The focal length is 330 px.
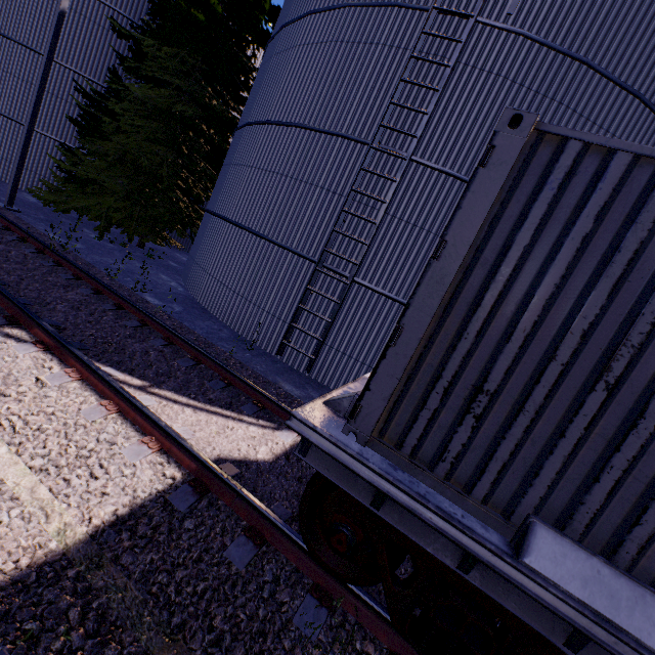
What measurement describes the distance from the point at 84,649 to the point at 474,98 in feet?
33.0

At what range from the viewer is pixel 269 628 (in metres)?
2.53

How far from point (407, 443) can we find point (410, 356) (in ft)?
2.22

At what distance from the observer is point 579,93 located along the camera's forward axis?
7109 millimetres

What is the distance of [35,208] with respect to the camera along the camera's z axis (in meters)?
13.0

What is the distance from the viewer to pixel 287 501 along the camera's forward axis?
3797 millimetres

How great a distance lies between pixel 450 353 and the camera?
2.42m

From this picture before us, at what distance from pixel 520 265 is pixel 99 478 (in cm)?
404

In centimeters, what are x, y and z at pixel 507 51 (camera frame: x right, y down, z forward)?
(389, -598, 710)

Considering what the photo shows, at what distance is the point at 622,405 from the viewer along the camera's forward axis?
81.3 inches

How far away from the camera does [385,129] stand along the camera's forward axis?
7840mm

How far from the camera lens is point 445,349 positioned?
8.07 feet

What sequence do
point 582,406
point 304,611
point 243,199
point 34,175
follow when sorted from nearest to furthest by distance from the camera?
1. point 582,406
2. point 304,611
3. point 243,199
4. point 34,175

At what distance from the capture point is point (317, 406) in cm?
295

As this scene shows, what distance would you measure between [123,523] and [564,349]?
3.72 m

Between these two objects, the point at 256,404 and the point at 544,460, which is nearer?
the point at 544,460

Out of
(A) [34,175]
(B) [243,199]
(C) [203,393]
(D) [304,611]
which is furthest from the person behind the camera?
(A) [34,175]

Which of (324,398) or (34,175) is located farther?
(34,175)

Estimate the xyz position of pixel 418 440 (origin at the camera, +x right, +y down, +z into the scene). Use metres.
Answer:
(0.69, 0.86, 2.50)

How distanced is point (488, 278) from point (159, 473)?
11.8 feet

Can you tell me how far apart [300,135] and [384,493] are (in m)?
9.18

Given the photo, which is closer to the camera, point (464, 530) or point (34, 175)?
point (464, 530)

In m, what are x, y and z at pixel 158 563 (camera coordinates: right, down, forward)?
(-1.37, 1.91, 2.65)
